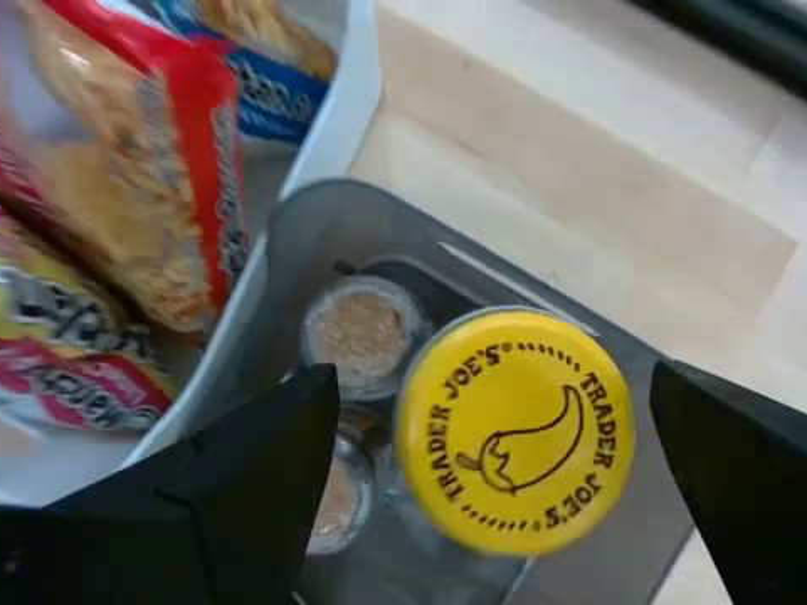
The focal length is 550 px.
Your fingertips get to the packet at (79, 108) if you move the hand 94 mm left, 53 mm up and 31 mm forward.
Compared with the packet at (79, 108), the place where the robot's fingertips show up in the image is lower.
